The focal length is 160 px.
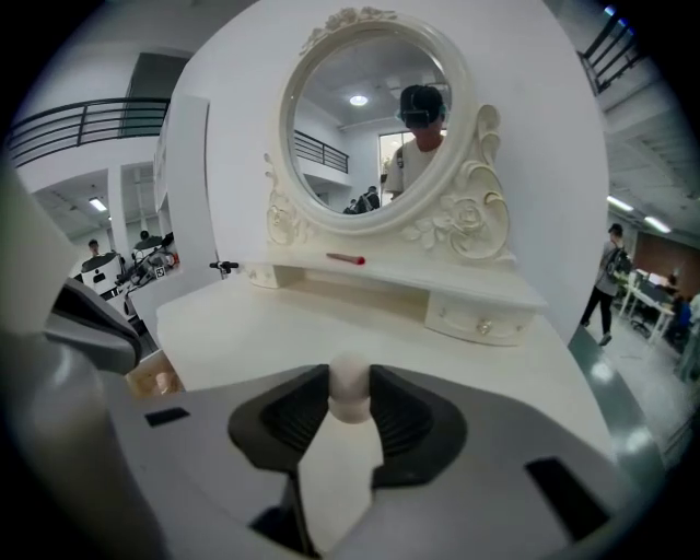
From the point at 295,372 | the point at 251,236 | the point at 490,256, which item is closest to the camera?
the point at 295,372

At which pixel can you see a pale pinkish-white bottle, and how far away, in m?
(348, 384), 0.098 m

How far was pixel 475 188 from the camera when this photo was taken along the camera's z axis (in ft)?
0.785

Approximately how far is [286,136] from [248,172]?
25.2 centimetres

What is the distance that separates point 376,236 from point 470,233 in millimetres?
196

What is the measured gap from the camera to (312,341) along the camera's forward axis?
10.04 inches

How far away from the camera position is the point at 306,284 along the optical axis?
1.519 feet

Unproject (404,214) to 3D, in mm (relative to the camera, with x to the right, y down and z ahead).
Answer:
(106, -140, 316)

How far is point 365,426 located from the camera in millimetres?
137

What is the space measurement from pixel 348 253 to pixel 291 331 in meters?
0.238

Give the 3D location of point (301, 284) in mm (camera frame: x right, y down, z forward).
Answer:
(-148, 5, 465)

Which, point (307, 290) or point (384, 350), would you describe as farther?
point (307, 290)

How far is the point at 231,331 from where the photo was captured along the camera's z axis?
27.0cm

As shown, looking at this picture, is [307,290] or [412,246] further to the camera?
[307,290]

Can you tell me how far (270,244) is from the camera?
1.809ft

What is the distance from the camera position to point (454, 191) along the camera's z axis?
260 mm

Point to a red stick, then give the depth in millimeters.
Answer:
(347, 258), 338 millimeters

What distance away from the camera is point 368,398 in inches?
3.84

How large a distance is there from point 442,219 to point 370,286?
22.3 centimetres
